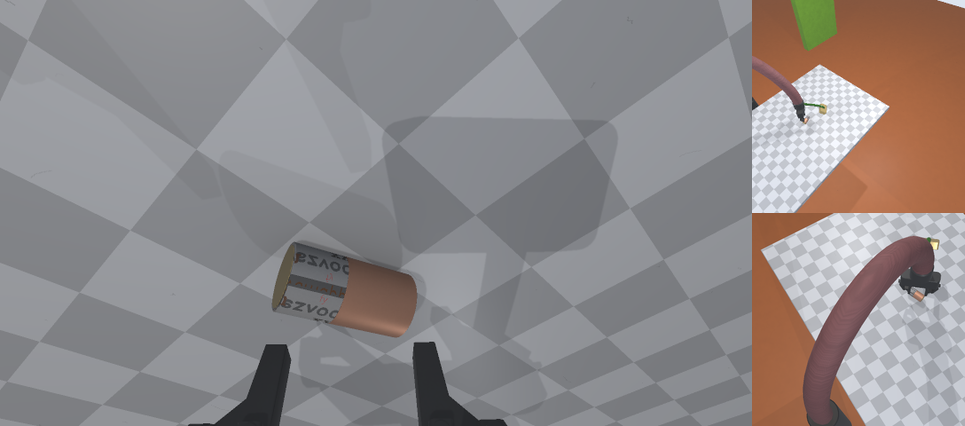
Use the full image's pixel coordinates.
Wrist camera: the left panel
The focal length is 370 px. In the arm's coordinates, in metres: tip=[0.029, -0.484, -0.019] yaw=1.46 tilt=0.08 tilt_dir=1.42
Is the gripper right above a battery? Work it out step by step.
Battery: pixel (344, 292)
Where the gripper would land: (350, 327)
Gap right in the picture ≈ -0.001 m
Gap up in the picture ≈ 0.018 m
Picture right, in the arm's axes = (cos(yaw), sin(yaw)) = (cos(1.46), sin(1.46)) = (0.111, 0.994)
Picture up, in the arm's axes = (-sin(yaw), cos(yaw)) = (-0.994, 0.111)
Move = gap right * picture right + gap up * picture up = -0.001 * (0.111, 0.994) + 0.018 * (-0.994, 0.111) = (-0.018, 0.001) m
Goal = tip + move = (0.029, -0.484) + (-0.018, 0.001) = (0.011, -0.483) m
Distance to move = sqrt((-0.018)^2 + 0.001^2) = 0.018 m
Lined up (within 0.02 m)? 0.018 < 0.02, so yes
